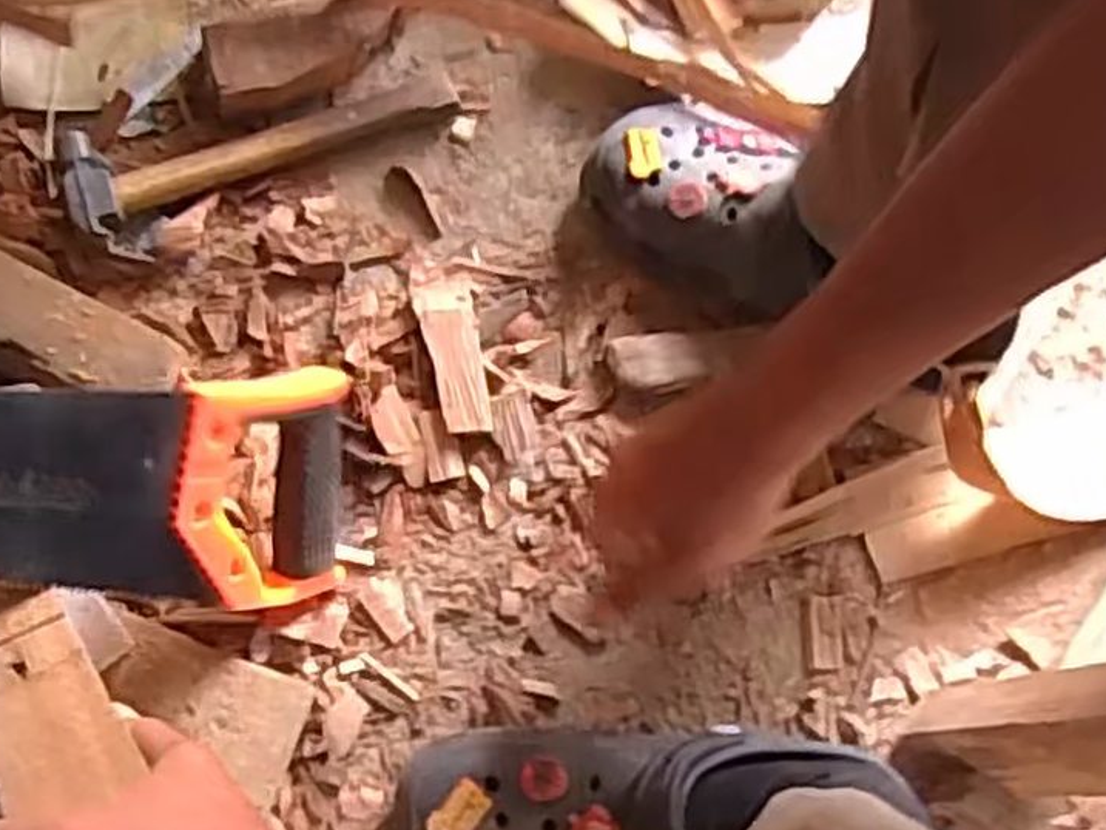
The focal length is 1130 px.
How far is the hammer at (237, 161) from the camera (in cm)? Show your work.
Edge pixels: (59, 181), (461, 113)
Actual size parallel to the image plane ≈ 24.6 cm
Apparent size = sqrt((461 - 59)^2 + (181 - 113)^2) = 408 px
Distance = focal length * actual size / apparent size = 1130 * 24.6 / 408 = 68.1 cm
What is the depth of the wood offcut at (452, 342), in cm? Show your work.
Edge pixels: (436, 267), (468, 438)
Actual size parallel to the image plane ≈ 10.2 cm
Apparent size = sqrt((468 - 436)^2 + (438 - 267)^2) = 174 px
Distance = focal length * actual size / apparent size = 1130 * 10.2 / 174 = 66.2 cm
